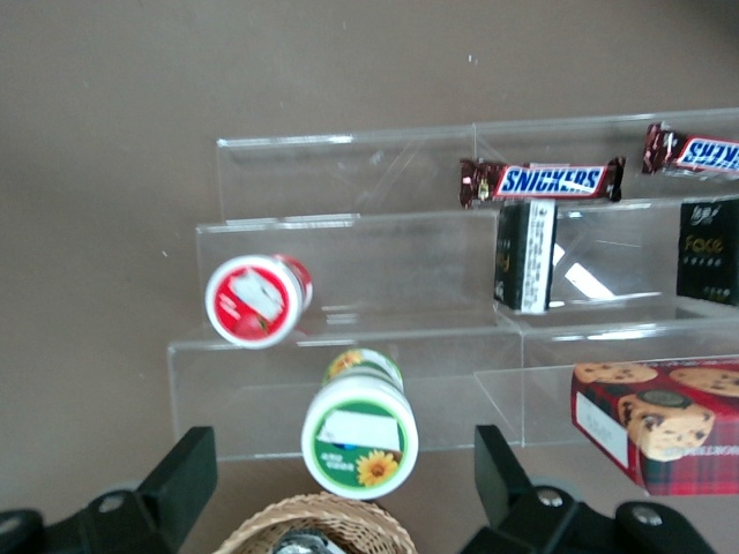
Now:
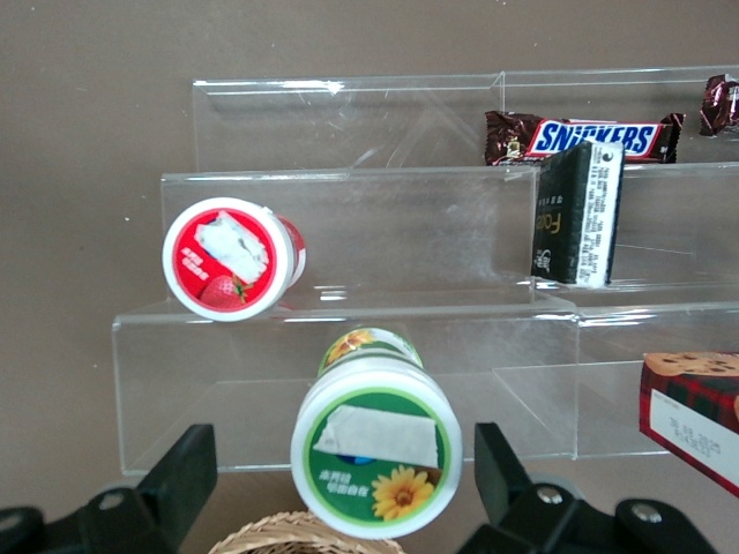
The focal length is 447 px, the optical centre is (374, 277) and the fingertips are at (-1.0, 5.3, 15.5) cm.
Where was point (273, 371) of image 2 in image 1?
[289, 381]
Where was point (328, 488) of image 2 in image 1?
[327, 465]
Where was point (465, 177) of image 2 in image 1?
[440, 221]
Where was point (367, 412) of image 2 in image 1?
[352, 414]
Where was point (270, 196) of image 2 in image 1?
[283, 241]
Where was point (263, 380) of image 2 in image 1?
[282, 388]
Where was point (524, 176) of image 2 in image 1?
[487, 219]
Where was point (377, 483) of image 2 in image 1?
[359, 461]
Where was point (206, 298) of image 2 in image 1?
[239, 332]
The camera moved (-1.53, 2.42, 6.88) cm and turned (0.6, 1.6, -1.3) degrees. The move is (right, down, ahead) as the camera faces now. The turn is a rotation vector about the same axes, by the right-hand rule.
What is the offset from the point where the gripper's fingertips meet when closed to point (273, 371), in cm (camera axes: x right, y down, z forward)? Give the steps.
In image 1: (289, 381)
Lens distortion: small, but the parallax is too slight for a reliable depth
Depth by eye ≈ 23.1 cm
Right of the camera = (x - centre x) * depth / focal length = (273 - 374) * 23.1 / 447 = -5.2 cm
Down from the camera = (y - centre y) * depth / focal length = (371 - 277) * 23.1 / 447 = 4.9 cm
Offset = (right, down, depth) - fingertips = (-5.2, 4.9, 23.1) - (-1.0, 5.3, 15.5) = (-4.2, -0.4, 7.6) cm
Would the fingertips close on that exact spot? no
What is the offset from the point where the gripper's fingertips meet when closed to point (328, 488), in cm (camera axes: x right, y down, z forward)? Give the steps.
In image 1: (327, 465)
Lens distortion: small
Corrected for the turn = (327, 465) rotated by (-0.6, -1.6, 1.3) degrees = (310, 470)
Shift in x = 310 - 328 = -18 px
Pixels from centre = 310 - 374 = -64 px
Depth = (focal length * move right - pixels from centre * move ahead) / shift = (447 * (-1.53) - (-64) * 6.88) / (-18) = (-683.91 - (-440.32)) / (-18) = -243.59 / (-18) = 13.5 cm
Right of the camera = (x - centre x) * depth / focal length = (328 - 374) * 13.5 / 447 = -1.4 cm
Down from the camera = (y - centre y) * depth / focal length = (488 - 277) * 13.5 / 447 = 6.4 cm
Offset = (right, down, depth) - fingertips = (-1.4, 6.4, 13.5) - (-1.0, 5.3, 15.5) = (-0.4, 1.1, -2.0) cm
Would the fingertips close on that exact spot? yes
